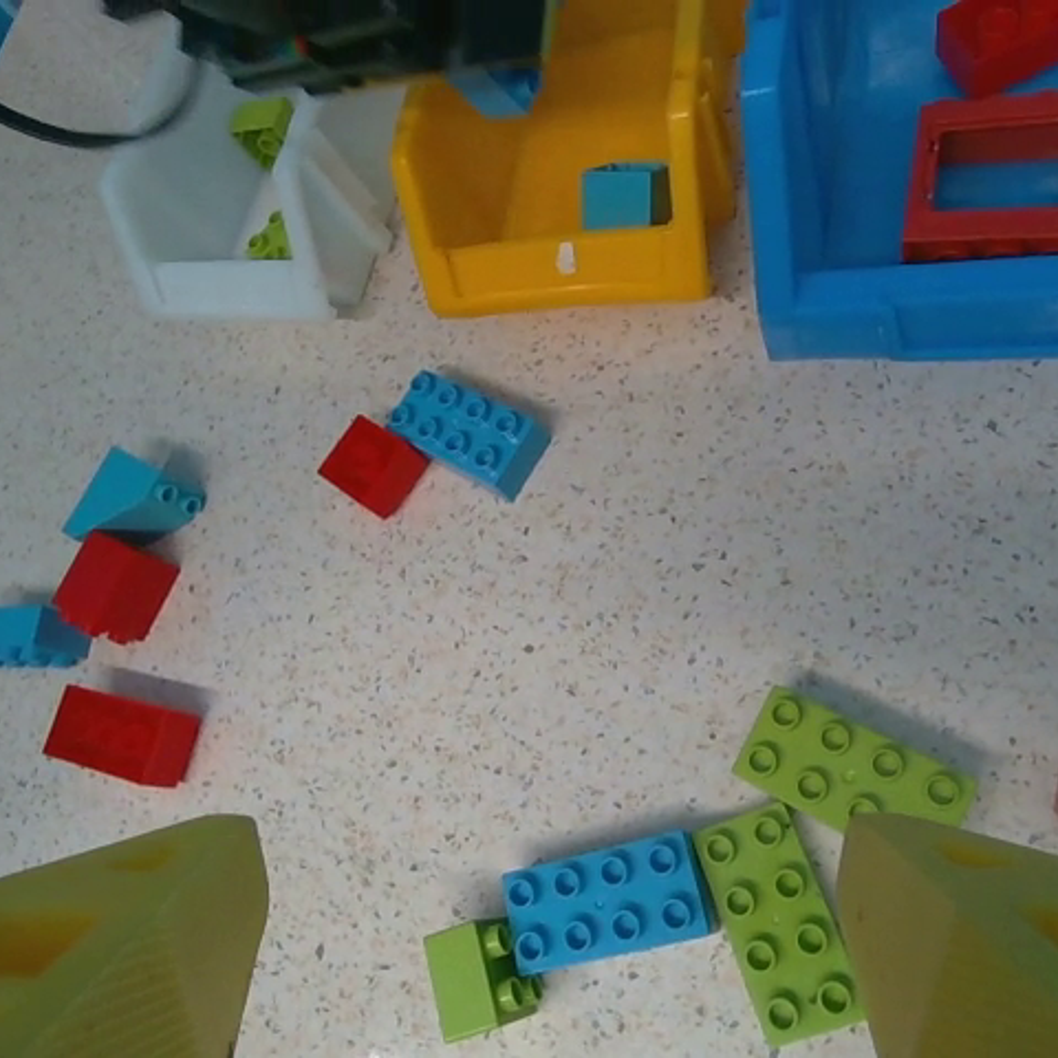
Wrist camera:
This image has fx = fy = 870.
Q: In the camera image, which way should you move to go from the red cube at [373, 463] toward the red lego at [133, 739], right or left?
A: left
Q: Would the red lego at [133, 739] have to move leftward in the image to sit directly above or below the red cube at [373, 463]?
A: no
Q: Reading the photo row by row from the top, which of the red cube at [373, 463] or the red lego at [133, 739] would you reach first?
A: the red cube
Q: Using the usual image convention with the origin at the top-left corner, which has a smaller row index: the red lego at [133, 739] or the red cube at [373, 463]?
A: the red cube
